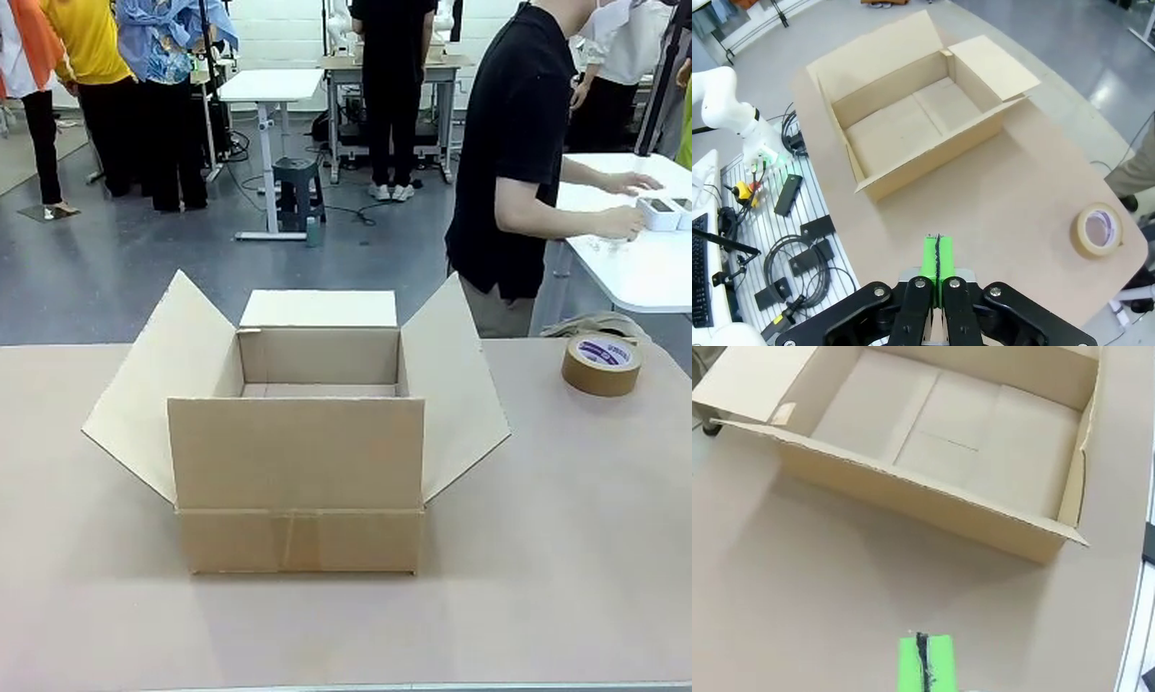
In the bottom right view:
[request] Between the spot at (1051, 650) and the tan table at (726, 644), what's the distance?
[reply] The 3D distance between the spot at (1051, 650) and the tan table at (726, 644) comes to 14.8 inches.
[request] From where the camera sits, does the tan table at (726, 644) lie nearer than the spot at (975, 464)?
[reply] Yes.
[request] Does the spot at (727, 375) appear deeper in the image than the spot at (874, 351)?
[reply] No.
